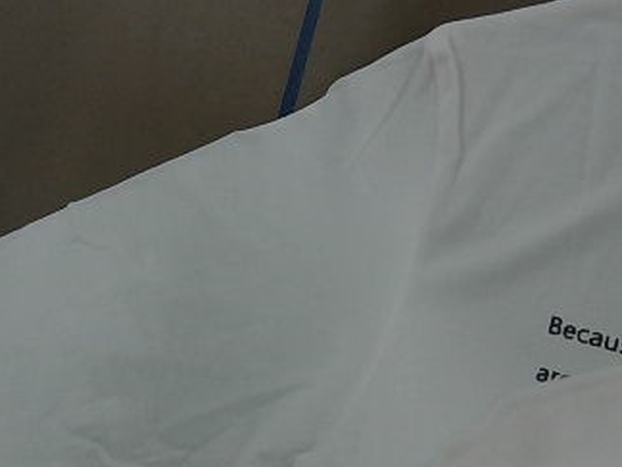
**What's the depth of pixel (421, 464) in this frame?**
It's about 43.9cm away.

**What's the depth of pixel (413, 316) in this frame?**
It's about 45.9cm away.

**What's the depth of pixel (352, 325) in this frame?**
It's about 47.7cm away.

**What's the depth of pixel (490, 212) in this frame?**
It's about 44.9cm away.

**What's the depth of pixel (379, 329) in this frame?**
It's about 46.7cm away.

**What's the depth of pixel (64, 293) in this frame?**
It's about 59.2cm away.

